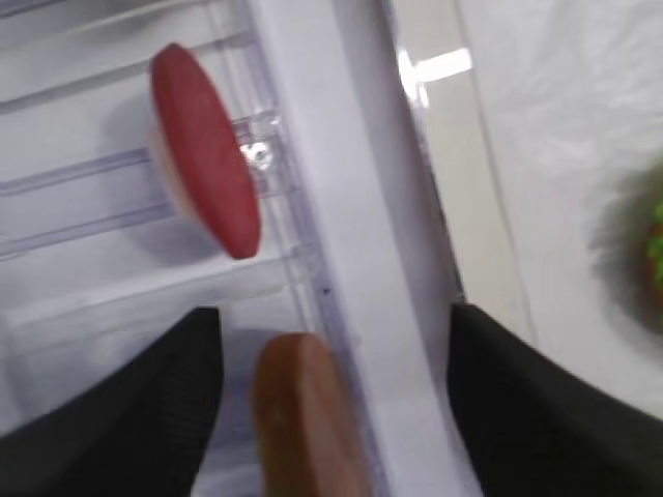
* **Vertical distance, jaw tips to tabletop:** 128 millimetres
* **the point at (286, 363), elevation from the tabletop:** 72 millimetres
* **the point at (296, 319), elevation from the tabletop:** 0 millimetres
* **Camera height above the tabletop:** 243 millimetres
